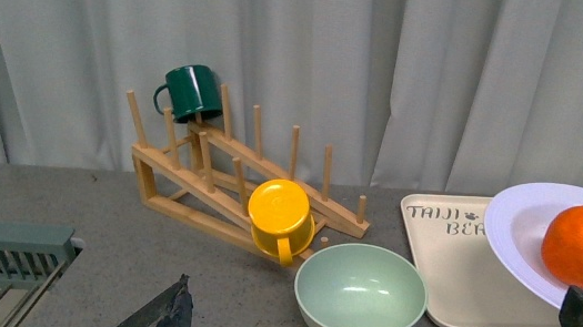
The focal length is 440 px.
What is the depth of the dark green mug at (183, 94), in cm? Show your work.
Real size ≈ 10.4 cm
Endpoints: (153, 99), (219, 89)
Size in the image = √((219 - 153)² + (99 - 89)²) = 67 px
Distance = focal length × real size / size in the image = 440 × 10.4 / 67 = 68.3 cm
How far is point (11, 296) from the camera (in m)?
0.565
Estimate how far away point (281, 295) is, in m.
0.517
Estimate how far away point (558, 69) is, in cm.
63.0
